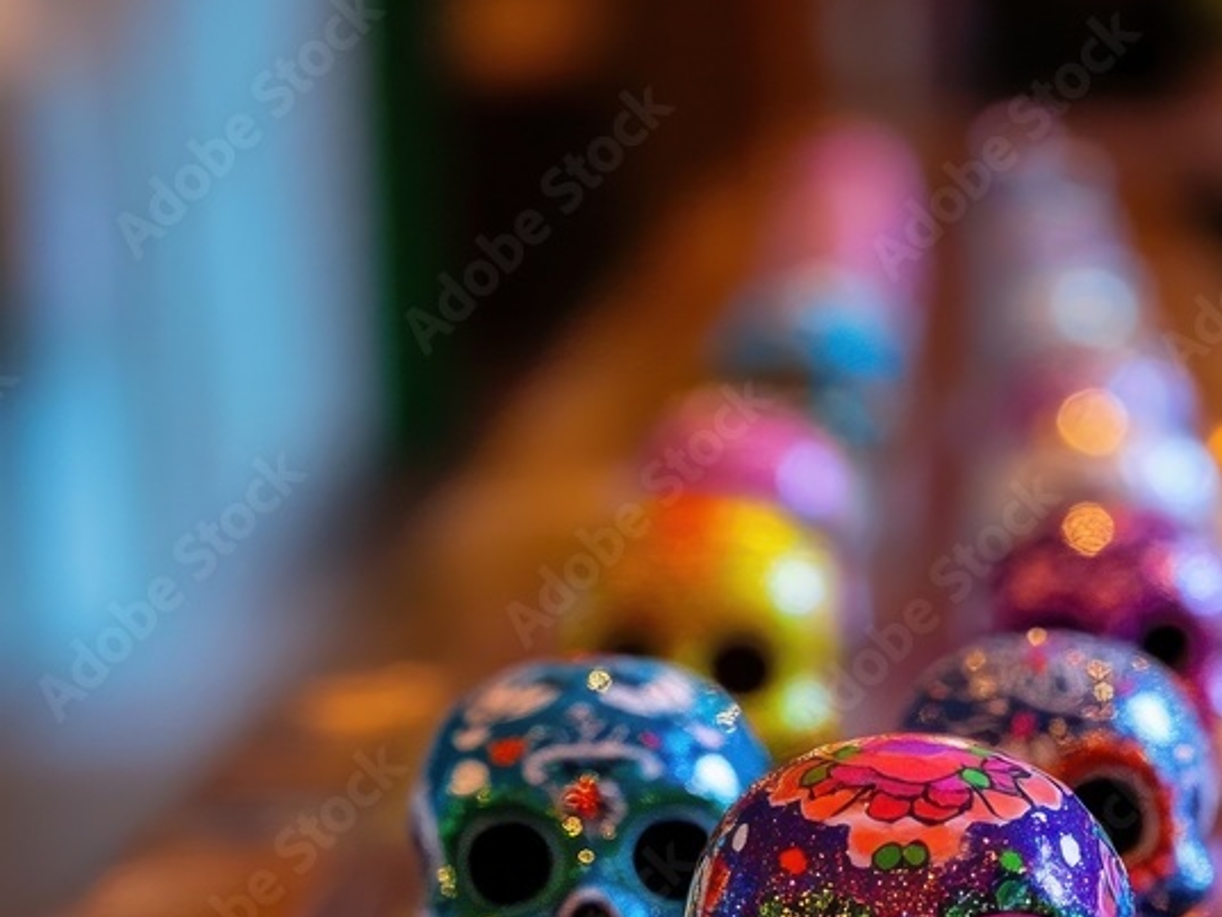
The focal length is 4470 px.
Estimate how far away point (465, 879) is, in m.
0.776
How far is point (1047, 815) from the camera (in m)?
0.680
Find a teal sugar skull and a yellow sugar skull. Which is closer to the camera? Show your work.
Teal sugar skull: pixel (576, 877), depth ≈ 76.6 cm
Yellow sugar skull: pixel (733, 608), depth ≈ 90.9 cm
Depths: 76.6 < 90.9
Answer: teal sugar skull
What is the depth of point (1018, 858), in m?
0.672
